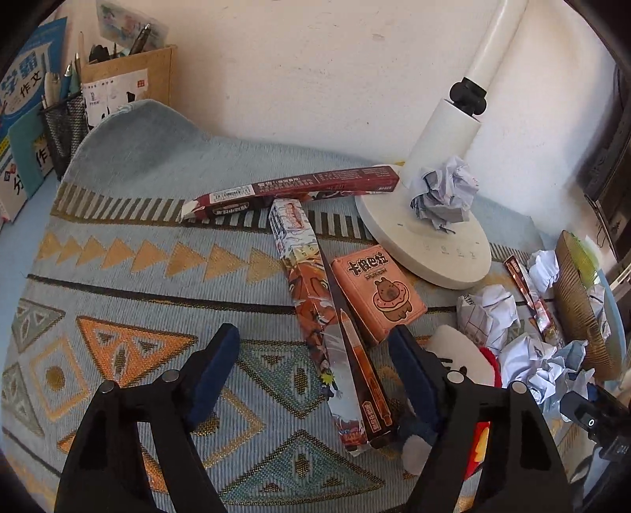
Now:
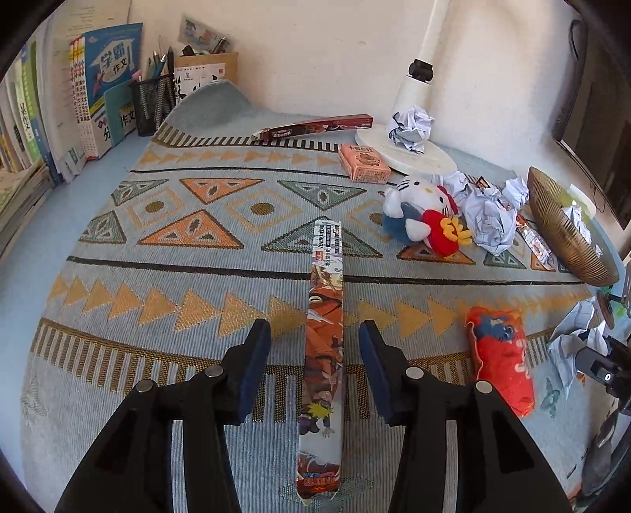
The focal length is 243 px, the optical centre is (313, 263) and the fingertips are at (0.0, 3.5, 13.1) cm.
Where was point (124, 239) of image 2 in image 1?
[41, 431]
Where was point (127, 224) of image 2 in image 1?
[36, 403]
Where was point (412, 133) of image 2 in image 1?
[452, 212]
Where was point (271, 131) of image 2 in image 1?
[211, 208]
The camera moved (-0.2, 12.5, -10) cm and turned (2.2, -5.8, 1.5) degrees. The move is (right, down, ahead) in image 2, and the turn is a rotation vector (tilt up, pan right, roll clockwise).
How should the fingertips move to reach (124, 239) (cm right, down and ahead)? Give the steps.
Match in image 1: (41, 431)
Lens distortion: too large to triangulate
Estimated depth: about 15.1 cm
Right of the camera: about -15.2 cm
Down from the camera: about -1.9 cm
From the fingertips = (right, down, depth) - fingertips = (-15.2, -1.9, 15.1) - (0.0, 3.5, 13.1) = (-15.2, -5.4, 2.0) cm
If I closed now, would that point be between the fingertips? no
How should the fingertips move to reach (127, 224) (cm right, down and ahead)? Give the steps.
Match in image 1: (36, 403)
Lens distortion: too large to triangulate
Estimated depth: about 16.1 cm
Right of the camera: about -15.8 cm
Down from the camera: about -3.3 cm
From the fingertips = (right, down, depth) - fingertips = (-15.8, -3.3, 16.1) - (0.0, 3.5, 13.1) = (-15.8, -6.8, 3.0) cm
If I closed now, would that point be between the fingertips? no
